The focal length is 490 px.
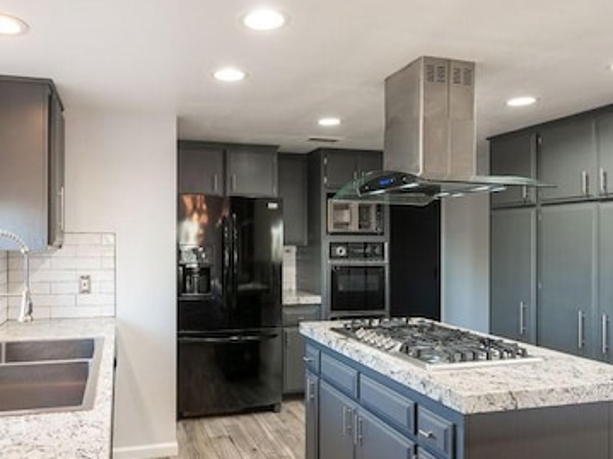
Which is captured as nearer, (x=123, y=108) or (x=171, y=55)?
(x=171, y=55)

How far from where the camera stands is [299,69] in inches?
96.0

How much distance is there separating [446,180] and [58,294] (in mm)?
2380

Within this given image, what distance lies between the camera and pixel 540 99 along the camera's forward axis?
10.3 ft

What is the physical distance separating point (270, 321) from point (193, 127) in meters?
1.67

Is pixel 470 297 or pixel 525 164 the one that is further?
pixel 470 297

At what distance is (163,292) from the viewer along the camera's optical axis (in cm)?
321

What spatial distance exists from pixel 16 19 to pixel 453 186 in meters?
2.03

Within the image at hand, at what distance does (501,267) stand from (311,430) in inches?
80.7

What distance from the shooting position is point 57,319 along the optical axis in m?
2.94

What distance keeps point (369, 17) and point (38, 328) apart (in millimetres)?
2300

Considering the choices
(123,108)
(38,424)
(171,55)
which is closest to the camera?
(38,424)

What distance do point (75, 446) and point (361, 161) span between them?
3.90 meters

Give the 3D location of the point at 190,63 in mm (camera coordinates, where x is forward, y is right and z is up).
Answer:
(2289, -554, 776)

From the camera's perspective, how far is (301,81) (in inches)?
103

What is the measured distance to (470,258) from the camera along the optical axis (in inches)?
199

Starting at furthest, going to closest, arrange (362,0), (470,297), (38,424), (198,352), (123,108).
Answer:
(470,297) > (198,352) > (123,108) > (362,0) > (38,424)

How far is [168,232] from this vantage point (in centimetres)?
323

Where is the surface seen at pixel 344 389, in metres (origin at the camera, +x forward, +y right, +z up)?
(2.49, 0.17, -0.80)

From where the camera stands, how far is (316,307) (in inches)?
177

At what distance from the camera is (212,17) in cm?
182

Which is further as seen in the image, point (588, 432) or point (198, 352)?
point (198, 352)

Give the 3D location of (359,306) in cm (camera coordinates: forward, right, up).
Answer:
(462, 46, -71)
